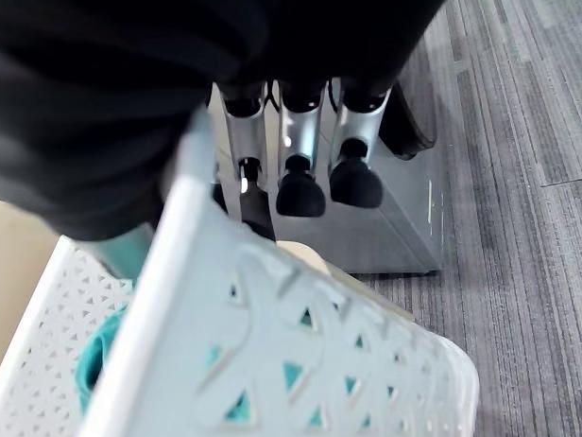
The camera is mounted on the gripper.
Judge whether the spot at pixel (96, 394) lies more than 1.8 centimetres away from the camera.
yes

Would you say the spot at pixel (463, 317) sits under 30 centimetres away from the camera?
no

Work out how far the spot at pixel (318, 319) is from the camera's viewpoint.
7.8 centimetres

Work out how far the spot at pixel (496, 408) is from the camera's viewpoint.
46.5 centimetres

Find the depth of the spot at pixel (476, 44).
83.1 centimetres

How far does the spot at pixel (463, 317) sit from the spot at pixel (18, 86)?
64.9 centimetres

